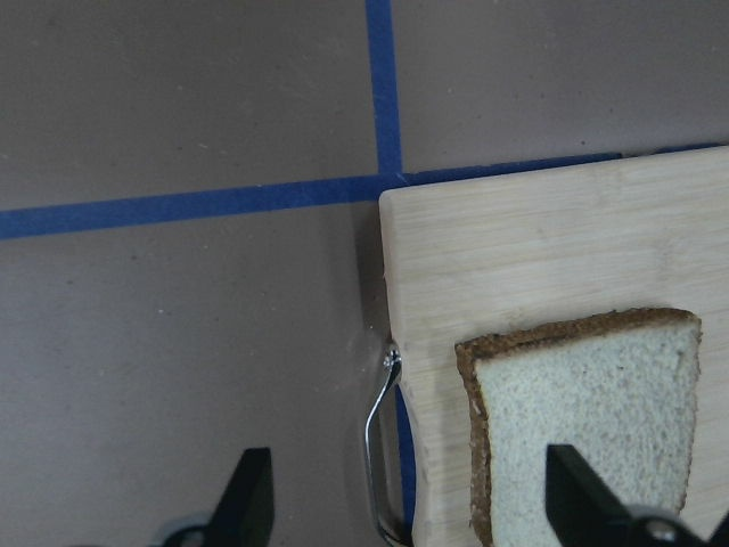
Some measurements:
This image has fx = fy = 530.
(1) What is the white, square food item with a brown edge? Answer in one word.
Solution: Bread
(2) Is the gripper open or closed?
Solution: The gripper is open.
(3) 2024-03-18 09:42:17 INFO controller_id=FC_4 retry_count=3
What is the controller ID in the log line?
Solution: The controller ID is FC_4.
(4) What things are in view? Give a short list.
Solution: Wooden board, slice of bread, metal handle, blue tape, gripper fingers
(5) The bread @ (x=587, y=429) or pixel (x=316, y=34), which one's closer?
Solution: pixel (x=316, y=34)
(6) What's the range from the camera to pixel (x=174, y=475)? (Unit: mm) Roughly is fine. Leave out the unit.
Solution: 215
